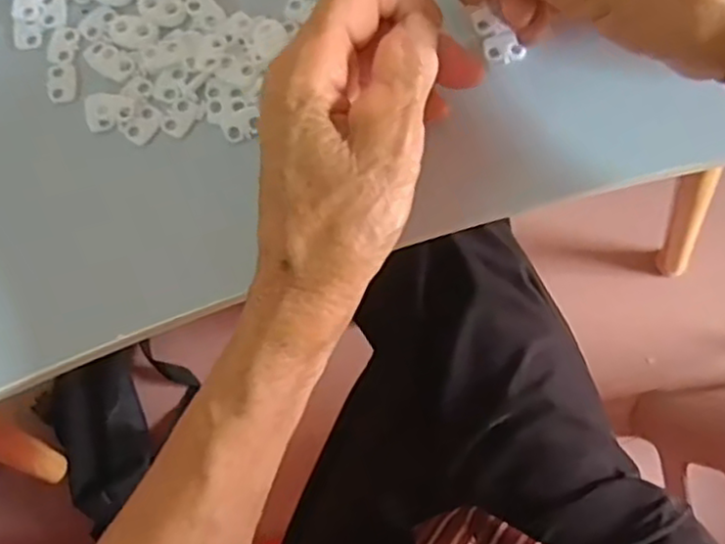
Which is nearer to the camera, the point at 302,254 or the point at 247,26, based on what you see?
the point at 302,254

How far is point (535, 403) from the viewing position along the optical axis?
0.420 meters

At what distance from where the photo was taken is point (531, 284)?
460 millimetres

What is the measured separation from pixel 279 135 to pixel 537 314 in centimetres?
26.9

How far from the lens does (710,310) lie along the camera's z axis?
39.11 inches

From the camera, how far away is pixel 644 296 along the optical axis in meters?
1.007

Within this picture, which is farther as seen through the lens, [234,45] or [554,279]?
[554,279]

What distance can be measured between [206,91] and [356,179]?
0.385 ft

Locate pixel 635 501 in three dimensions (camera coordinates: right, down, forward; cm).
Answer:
(16.1, 13.5, 41.4)

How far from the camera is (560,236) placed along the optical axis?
40.02 inches

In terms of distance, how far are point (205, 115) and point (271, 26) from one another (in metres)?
0.049

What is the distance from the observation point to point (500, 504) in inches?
16.17

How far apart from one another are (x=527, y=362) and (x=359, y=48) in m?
0.249

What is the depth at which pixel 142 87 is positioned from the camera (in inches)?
12.13

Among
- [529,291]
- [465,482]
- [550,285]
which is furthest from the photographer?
[550,285]

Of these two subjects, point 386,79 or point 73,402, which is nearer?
point 386,79

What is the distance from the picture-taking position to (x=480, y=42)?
12.07 inches

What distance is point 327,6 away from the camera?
9.22 inches

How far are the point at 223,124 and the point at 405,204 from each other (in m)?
0.107

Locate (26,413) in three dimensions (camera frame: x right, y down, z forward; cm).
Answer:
(-46.4, 19.5, 97.8)

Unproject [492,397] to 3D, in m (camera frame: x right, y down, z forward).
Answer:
(0.079, 0.076, 0.423)

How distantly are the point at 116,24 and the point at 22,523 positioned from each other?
102.4 cm

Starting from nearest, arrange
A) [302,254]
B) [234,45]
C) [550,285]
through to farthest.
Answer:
[302,254]
[234,45]
[550,285]
